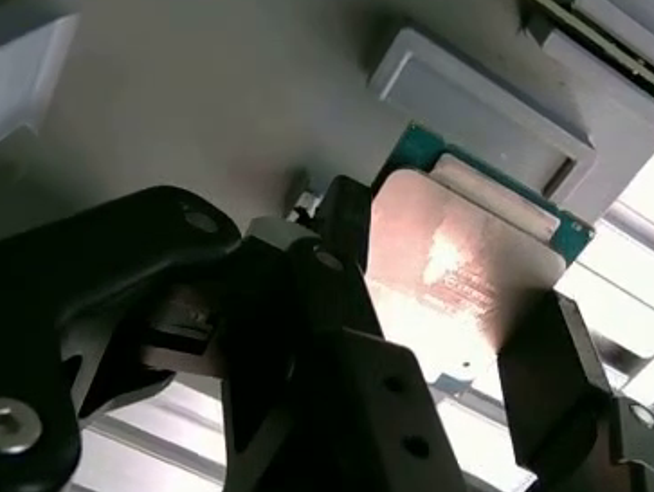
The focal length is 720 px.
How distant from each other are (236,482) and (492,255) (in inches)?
2.79

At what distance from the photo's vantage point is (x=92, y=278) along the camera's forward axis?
0.09 metres

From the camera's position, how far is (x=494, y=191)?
5.43 inches

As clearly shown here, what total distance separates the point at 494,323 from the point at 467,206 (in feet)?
0.09

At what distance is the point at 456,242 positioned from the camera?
14.1 cm

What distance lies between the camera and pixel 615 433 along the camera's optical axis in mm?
105

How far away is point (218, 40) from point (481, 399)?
0.460ft

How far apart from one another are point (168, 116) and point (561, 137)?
0.10 meters

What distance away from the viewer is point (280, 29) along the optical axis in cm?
18.0

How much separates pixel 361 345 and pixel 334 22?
11.0 cm

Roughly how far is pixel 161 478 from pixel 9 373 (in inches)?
8.35

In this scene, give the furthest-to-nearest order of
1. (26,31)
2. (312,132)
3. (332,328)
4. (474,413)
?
(474,413), (312,132), (26,31), (332,328)

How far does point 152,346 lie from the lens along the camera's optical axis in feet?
0.34

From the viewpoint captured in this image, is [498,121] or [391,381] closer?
[391,381]

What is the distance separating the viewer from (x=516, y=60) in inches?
6.93

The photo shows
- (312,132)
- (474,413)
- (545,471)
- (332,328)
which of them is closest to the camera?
(332,328)

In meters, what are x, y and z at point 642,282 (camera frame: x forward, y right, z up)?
(0.210, 0.096, -0.011)

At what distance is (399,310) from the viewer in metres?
0.15

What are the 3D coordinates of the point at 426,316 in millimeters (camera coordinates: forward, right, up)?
(149, 21, -15)

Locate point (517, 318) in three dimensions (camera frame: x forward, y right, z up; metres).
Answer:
(0.148, 0.040, -0.015)

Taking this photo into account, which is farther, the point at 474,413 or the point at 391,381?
the point at 474,413

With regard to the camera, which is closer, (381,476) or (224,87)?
(381,476)

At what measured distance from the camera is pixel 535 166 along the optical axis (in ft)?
0.58
